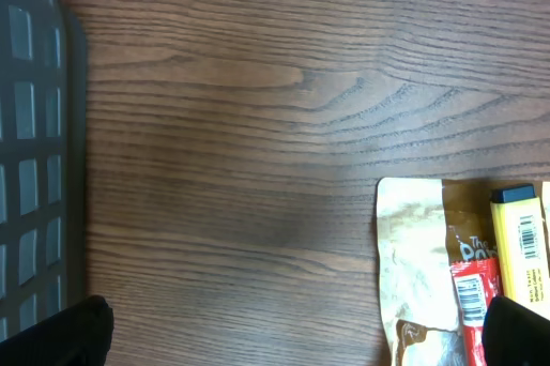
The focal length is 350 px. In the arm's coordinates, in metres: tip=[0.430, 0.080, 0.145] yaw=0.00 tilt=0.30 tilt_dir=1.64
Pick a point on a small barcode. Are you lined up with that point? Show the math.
Small barcode: at (528, 220)
Going straight down, the gripper lands at: (294, 206)
Gap right in the picture ≈ 0.137 m
Gap up in the picture ≈ 0.001 m
Picture right, in the arm's axes = (cos(yaw), sin(yaw)) = (cos(0.00), sin(0.00)) = (1.000, 0.000)
Picture up, in the arm's axes = (-sin(yaw), cos(yaw)) = (0.000, 1.000)
Move = gap right * picture right + gap up * picture up = 0.137 * (1.000, 0.000) + 0.001 * (0.000, 1.000) = (0.137, 0.001) m
Goal = tip + move = (0.430, 0.080) + (0.137, 0.001) = (0.567, 0.081) m
Length of the move = sqrt(0.137^2 + 0.001^2) = 0.137 m
Lined up (within 0.02 m)? 0.137 >= 0.02, so no
